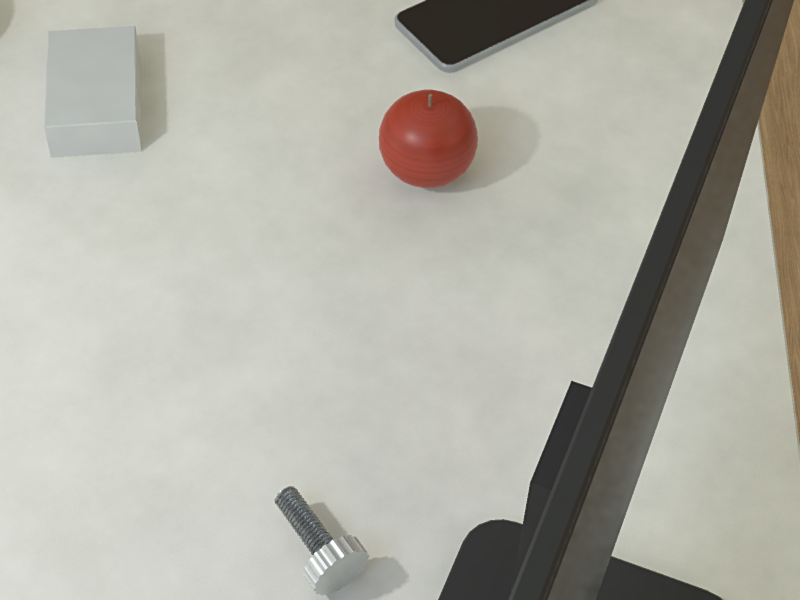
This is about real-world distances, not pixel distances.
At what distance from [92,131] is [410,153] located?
234 mm

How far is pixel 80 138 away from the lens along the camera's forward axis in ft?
3.556

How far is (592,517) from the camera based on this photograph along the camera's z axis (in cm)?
46.6

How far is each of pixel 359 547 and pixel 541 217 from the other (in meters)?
0.315

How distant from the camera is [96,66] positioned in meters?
1.111

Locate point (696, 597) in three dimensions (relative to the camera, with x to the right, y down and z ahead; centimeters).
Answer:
(17.4, 17.5, 87.6)

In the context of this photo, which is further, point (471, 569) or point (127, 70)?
point (127, 70)

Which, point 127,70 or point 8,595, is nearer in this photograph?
point 8,595

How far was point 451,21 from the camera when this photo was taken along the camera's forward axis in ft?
3.895

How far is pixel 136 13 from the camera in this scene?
3.926 feet

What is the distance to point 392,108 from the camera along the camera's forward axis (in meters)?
1.058

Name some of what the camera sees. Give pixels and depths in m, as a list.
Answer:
- bolt [325,550]: 0.858 m

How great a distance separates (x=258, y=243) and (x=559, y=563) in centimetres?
68.5

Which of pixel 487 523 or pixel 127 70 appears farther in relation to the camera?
pixel 127 70

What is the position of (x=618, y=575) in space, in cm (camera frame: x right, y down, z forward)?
(12.9, 16.3, 88.3)

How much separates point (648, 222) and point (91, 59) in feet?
1.409

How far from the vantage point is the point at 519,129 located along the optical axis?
112.6 cm

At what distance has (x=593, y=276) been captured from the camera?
1038 millimetres
